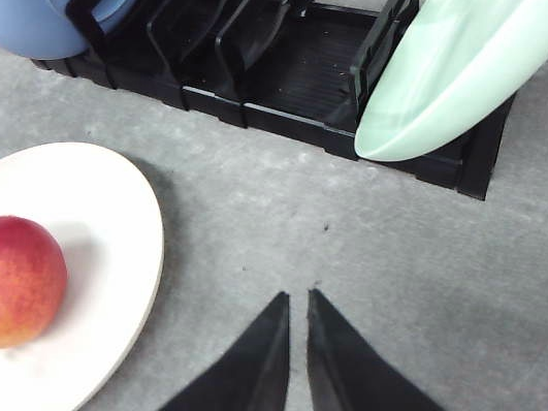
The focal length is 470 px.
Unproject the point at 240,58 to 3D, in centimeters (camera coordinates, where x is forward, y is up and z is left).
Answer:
(29.8, 9.4, 2.1)

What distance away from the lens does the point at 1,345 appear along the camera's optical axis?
0.844 ft

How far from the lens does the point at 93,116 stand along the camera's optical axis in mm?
386

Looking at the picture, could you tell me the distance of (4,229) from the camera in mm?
258

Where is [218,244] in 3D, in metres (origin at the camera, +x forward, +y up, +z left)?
(0.298, -0.024, 0.035)

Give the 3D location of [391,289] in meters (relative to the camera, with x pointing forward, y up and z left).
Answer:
(0.254, -0.046, -0.064)

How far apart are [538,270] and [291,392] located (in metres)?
0.143

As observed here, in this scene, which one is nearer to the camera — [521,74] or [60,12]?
[521,74]

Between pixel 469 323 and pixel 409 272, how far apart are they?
0.130 feet

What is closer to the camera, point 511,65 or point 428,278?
point 511,65

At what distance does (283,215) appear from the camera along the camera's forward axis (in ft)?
0.966

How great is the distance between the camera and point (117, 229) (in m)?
0.315

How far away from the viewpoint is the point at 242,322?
10.60 inches

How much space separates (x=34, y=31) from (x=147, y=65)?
7.7cm

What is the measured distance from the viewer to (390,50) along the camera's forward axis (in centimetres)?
29.9

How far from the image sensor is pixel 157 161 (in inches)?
13.56

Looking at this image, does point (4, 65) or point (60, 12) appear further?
point (4, 65)

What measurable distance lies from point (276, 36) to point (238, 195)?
0.403 ft

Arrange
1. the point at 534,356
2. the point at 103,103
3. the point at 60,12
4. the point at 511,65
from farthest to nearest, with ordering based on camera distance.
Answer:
the point at 103,103 → the point at 60,12 → the point at 534,356 → the point at 511,65

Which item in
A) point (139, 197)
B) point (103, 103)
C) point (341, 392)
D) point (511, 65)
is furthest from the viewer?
point (103, 103)

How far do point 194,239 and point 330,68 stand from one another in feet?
0.501

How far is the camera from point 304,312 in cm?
26.1

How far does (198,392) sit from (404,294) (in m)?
0.192
